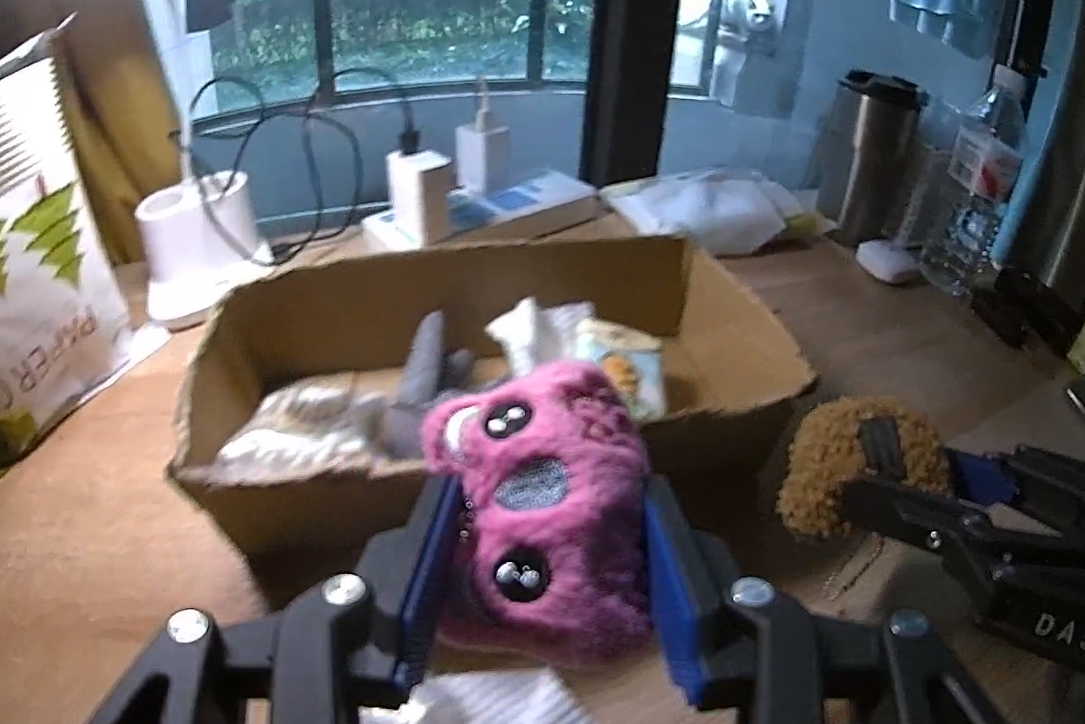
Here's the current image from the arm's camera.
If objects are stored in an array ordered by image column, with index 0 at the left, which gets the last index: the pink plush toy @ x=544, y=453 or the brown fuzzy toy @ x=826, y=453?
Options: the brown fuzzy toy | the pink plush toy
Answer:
the brown fuzzy toy
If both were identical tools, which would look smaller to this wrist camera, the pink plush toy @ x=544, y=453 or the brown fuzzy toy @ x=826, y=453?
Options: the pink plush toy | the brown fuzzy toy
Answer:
the brown fuzzy toy
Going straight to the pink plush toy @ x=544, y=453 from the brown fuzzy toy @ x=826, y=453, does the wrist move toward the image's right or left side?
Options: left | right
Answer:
left
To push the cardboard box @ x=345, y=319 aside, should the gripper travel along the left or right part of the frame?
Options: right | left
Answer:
left
